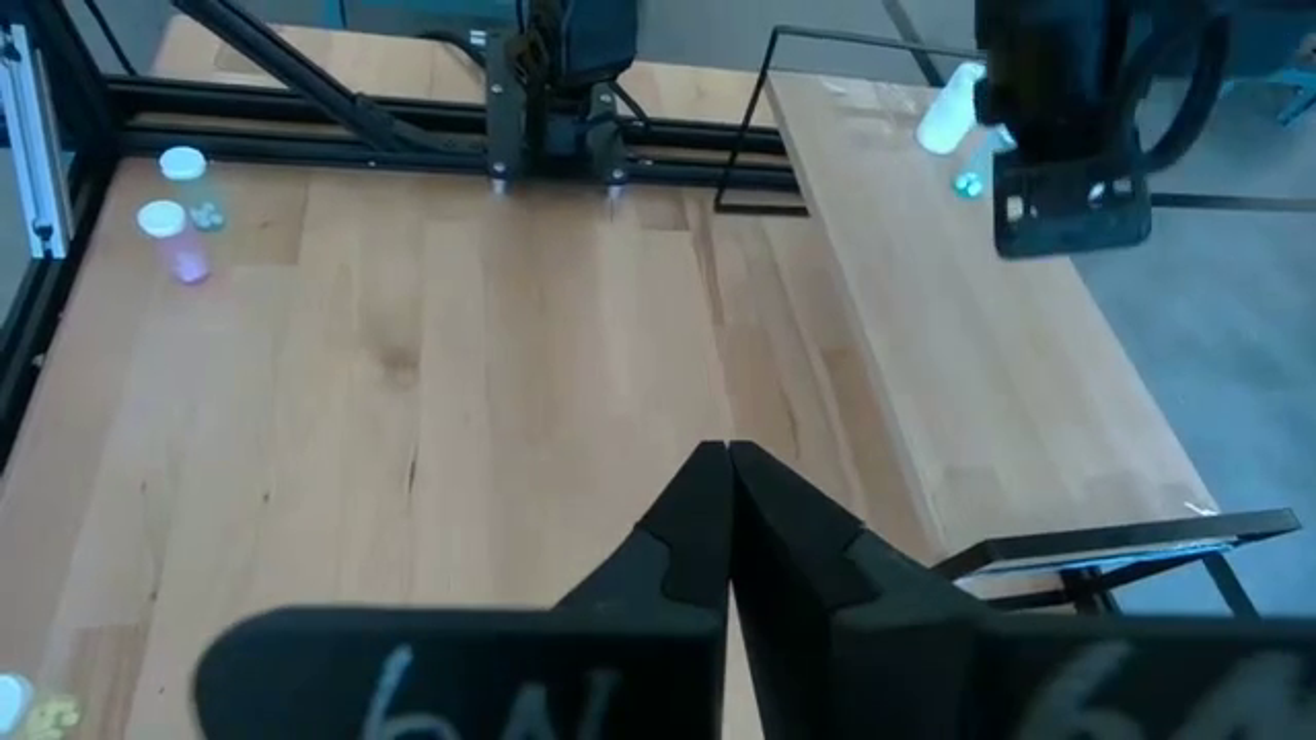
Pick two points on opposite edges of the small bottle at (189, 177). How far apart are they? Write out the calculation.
True size ≈ 6.6 cm
Edges: (175, 148), (215, 229)
Size in the image = √((215 − 175)² + (229 − 148)²) = 90 px
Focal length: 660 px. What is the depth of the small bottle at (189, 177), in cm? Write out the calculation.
Depth = focal length × true size / size in the image = 660 × 6.6 / 90 = 48.4 cm
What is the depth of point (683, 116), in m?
0.709
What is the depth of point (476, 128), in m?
0.623
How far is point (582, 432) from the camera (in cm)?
49.2
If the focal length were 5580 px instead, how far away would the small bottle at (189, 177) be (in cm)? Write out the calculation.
Depth = focal length × true size / size in the image = 5580 × 6.6 / 90 = 409.2 cm
